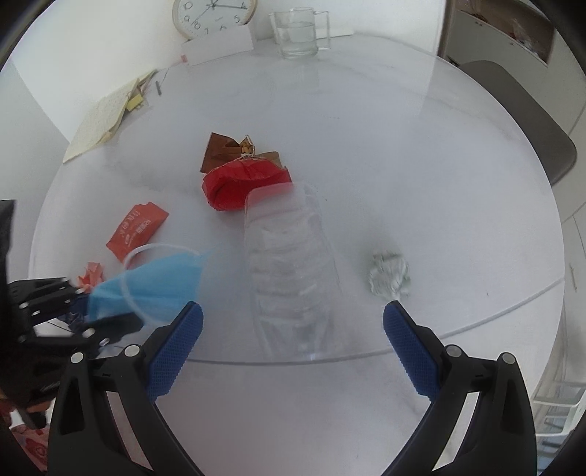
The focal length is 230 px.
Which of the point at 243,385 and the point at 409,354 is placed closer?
the point at 409,354

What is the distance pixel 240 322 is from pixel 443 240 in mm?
206

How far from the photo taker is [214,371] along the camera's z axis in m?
0.16

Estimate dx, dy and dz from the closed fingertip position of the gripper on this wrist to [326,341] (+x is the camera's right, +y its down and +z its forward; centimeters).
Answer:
(2.6, 4.3, 3.8)

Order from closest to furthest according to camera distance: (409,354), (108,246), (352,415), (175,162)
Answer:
(409,354) → (352,415) → (108,246) → (175,162)

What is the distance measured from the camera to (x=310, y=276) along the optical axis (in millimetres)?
135

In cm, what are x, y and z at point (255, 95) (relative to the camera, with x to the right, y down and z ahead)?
(-6.1, -24.2, 31.7)

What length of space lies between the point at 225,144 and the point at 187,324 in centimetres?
21.1

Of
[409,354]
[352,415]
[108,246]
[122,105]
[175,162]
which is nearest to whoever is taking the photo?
[409,354]

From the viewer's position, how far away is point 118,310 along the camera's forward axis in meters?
0.12

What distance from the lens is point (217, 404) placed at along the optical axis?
151 mm

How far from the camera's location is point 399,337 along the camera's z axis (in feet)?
0.29

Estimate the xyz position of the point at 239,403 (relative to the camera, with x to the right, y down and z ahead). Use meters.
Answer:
(-0.044, 0.136, 0.151)

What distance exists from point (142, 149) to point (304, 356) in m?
0.39

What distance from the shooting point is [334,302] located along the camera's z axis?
0.18 meters

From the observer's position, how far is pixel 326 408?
14.3 cm

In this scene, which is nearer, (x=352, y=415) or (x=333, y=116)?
(x=352, y=415)

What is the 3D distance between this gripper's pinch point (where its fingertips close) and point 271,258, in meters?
0.03

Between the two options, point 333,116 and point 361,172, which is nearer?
point 361,172

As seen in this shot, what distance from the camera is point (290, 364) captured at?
16.2cm

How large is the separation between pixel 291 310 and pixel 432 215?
0.17m

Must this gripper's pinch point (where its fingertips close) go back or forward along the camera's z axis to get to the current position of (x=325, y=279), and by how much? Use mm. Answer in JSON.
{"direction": "forward", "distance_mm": 58}

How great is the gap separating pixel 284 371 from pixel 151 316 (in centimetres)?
11.1

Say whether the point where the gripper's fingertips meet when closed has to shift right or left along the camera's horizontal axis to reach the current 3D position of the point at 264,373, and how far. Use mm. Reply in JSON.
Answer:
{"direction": "left", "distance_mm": 23}

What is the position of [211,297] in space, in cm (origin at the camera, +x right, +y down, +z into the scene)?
(-7.3, 5.1, 19.1)

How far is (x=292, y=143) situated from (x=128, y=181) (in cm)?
25.9

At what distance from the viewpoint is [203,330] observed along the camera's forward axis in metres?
0.18
